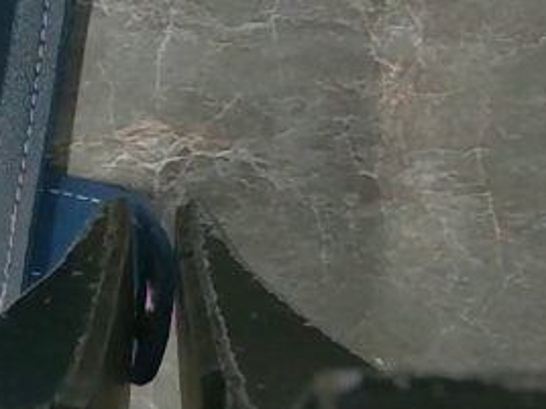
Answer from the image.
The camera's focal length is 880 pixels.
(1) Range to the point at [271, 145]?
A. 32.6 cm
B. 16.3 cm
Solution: B
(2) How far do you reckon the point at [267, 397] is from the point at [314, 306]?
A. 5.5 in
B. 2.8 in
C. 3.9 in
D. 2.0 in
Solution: C
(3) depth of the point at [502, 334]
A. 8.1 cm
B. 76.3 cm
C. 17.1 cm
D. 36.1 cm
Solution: C
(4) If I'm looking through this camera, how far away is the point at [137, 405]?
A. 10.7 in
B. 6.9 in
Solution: B
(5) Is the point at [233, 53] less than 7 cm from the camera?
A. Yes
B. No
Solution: B
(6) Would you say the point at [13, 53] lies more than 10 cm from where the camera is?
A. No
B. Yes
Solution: B
